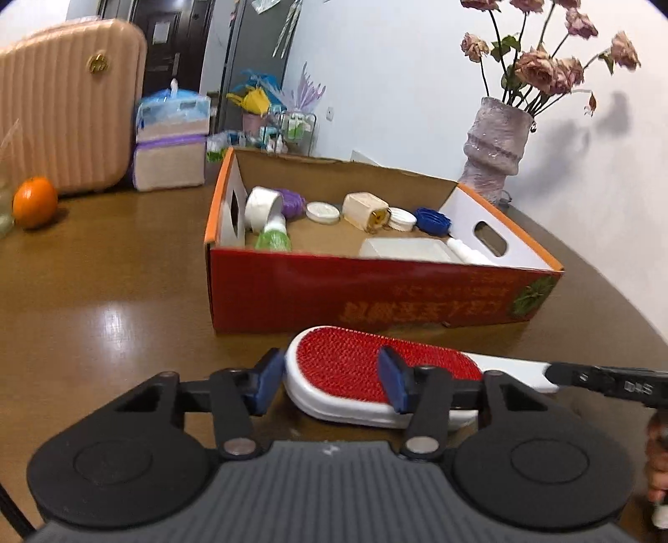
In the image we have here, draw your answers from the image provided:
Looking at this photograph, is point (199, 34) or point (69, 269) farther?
point (199, 34)

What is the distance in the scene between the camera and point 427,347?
0.617 feet

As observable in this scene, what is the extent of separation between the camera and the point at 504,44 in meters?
0.37

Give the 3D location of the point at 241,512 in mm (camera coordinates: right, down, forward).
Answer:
(-15, 39, 40)

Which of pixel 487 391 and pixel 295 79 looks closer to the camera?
pixel 487 391

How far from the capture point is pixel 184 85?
3.39m

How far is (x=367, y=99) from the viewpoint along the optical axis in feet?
4.50

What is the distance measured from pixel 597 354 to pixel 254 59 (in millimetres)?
3058

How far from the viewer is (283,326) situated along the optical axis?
20.9 cm

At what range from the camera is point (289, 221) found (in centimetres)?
35.6

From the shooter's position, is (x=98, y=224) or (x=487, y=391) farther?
(x=98, y=224)

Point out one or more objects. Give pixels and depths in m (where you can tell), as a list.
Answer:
- pink-grey vase (497,150): 0.548 m
- red cardboard box (376,293): 0.206 m
- peach suitcase (71,105)
- tissue pack (171,142): 0.340 m

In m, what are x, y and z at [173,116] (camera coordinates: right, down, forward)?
(-0.209, -0.212, 0.328)

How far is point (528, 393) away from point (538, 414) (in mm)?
18

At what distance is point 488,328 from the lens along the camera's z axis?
0.27 meters

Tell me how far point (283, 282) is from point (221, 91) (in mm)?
3046

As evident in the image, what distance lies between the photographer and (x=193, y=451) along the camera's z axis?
5.3cm

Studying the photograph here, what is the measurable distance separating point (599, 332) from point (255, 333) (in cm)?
45.0
